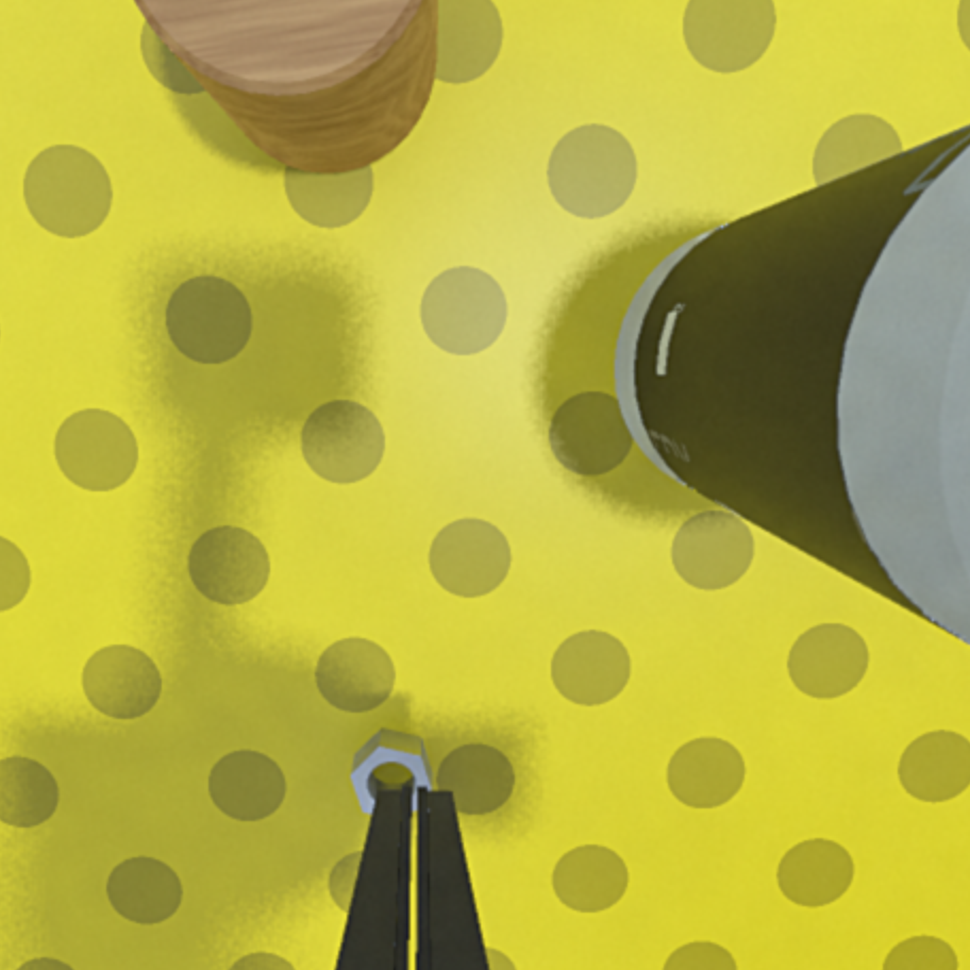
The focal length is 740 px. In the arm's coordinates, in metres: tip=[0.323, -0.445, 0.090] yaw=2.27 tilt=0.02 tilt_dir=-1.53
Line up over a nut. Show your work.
Nut: at (390, 749)
Going straight down, the gripper lands at: (418, 697)
Offset right in the image ≈ -0.006 m
Offset up in the image ≈ -0.008 m
Image right, in the arm's axes = (cos(yaw), sin(yaw)) = (cos(2.27), sin(2.27)) = (-0.644, 0.765)
Image up, in the arm's axes = (-sin(yaw), cos(yaw)) = (-0.765, -0.644)
Move = offset right · image right + offset up · image up = -0.006 · (-0.644, 0.765) + (-0.008) · (-0.765, -0.644) = (0.010, 0.001) m
New position = tip + move = (0.323, -0.445) + (0.010, 0.001) = (0.333, -0.444) m
Distance to move = √(0.010² + 0.001²) = 0.010 m
Lined up already (within 0.02 m)? 0.010 < 0.02, so yes
